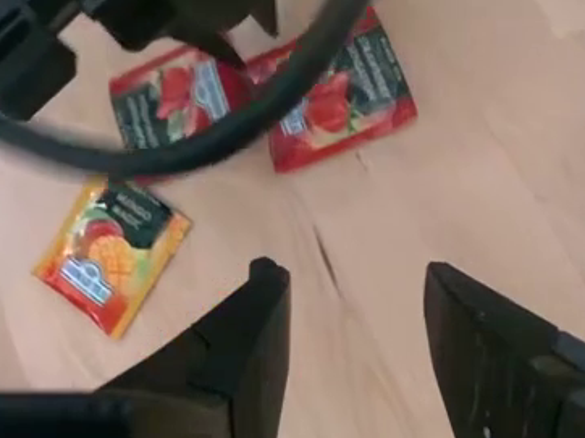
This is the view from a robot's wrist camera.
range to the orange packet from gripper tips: 21 centimeters.
